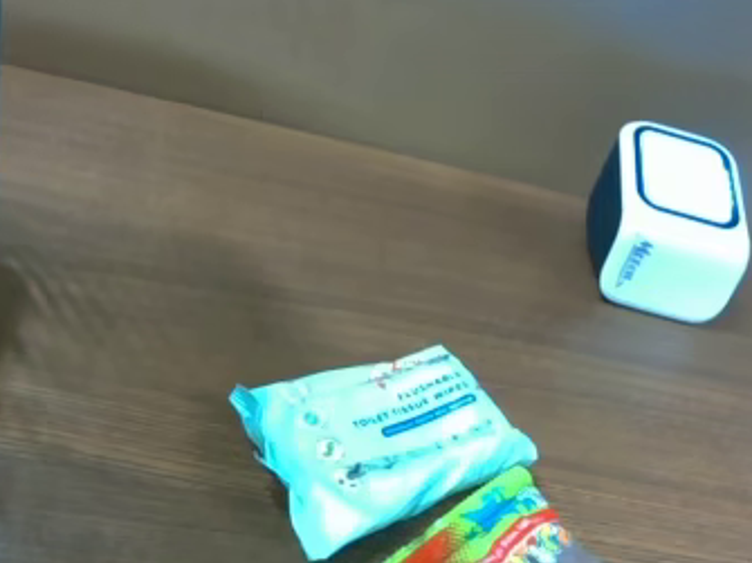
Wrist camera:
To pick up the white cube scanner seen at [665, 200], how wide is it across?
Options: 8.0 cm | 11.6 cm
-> 11.6 cm
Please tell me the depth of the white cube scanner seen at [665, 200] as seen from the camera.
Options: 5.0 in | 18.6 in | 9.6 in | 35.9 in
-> 18.6 in
